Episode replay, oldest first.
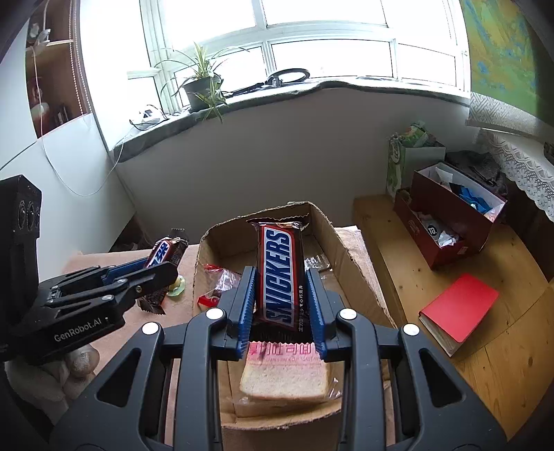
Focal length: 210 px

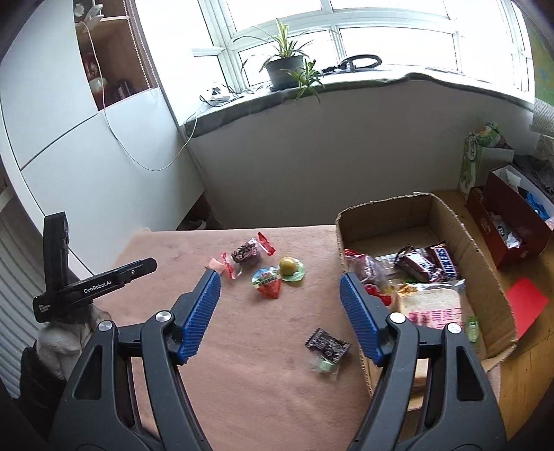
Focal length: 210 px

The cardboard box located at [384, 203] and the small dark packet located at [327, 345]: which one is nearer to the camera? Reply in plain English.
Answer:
Going with the small dark packet.
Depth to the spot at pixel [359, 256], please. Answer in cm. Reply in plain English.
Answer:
It's 24.8 cm away.
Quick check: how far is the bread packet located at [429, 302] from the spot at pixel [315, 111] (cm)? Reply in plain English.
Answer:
Roughly 63.4 cm.
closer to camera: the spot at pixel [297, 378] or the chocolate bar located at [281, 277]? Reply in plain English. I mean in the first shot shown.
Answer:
That would be the chocolate bar located at [281, 277].
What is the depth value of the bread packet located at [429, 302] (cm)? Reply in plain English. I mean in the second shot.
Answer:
I'd say 17.0 cm.
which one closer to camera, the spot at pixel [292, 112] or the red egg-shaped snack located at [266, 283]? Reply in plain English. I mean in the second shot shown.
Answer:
The nearer one is the red egg-shaped snack located at [266, 283].
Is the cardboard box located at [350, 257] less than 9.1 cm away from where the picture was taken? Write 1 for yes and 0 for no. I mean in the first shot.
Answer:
0
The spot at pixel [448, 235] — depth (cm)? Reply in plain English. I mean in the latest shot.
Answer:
Approximately 23.3 cm.
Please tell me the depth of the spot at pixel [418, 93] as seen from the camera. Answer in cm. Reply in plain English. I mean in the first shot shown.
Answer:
About 54.9 cm.
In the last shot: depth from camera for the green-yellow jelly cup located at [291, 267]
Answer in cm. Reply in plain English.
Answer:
31.1 cm, roughly.
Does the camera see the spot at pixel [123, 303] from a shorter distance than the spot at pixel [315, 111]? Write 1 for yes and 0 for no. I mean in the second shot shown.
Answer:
1
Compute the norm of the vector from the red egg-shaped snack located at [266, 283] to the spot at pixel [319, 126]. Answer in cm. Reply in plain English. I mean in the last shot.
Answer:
My estimate is 56.2 cm.
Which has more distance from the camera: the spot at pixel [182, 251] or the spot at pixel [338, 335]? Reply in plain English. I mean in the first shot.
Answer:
Probably the spot at pixel [182, 251].
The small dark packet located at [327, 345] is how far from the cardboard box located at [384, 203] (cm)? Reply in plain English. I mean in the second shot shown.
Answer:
Close to 20.9 cm.
